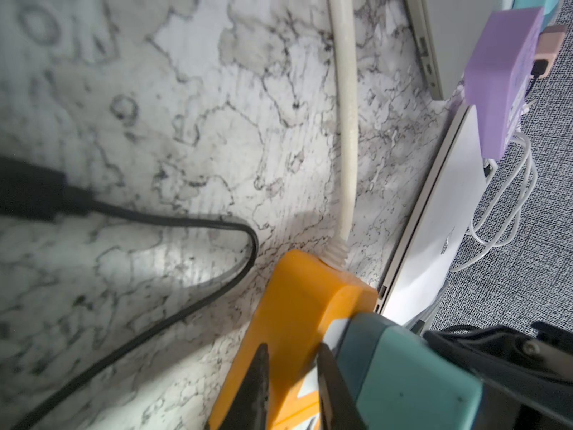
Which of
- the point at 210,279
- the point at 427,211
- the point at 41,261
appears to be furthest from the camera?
the point at 427,211

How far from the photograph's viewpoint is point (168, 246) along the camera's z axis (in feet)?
0.215

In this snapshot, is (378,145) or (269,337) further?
(378,145)

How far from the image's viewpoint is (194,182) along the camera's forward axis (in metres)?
0.065

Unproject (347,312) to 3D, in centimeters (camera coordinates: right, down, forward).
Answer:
(2.5, 3.8, 9.8)

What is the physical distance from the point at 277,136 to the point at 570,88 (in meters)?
0.691

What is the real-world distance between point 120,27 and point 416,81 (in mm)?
136

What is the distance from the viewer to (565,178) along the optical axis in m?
0.471

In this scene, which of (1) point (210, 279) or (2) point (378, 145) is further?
(2) point (378, 145)

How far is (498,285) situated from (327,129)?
2.239 ft

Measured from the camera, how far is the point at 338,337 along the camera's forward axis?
0.327 feet

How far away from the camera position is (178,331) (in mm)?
77

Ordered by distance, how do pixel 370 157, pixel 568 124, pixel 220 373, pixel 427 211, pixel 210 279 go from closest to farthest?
pixel 210 279 < pixel 220 373 < pixel 370 157 < pixel 427 211 < pixel 568 124

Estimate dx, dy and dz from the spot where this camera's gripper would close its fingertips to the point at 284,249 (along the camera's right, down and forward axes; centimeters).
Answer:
(-0.1, -3.8, 0.6)

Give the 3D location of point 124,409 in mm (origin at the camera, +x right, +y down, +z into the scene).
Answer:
(-50, 56, 73)

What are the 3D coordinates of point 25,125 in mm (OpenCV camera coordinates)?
(-44, -14, 41)

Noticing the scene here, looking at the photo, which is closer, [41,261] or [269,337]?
[41,261]

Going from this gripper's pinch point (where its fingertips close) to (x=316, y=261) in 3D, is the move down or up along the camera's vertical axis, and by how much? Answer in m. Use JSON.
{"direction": "up", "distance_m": 0.034}

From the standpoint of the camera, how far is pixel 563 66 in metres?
0.460

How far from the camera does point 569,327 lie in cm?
47.8

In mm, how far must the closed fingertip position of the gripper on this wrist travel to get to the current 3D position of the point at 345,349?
27

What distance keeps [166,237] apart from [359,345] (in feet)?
0.281

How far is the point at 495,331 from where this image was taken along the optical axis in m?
0.144

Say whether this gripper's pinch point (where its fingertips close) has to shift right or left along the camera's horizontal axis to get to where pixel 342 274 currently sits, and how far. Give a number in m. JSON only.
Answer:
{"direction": "right", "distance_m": 0.024}

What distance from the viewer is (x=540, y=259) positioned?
501 mm

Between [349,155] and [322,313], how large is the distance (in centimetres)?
5.9

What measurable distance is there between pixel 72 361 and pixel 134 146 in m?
0.052
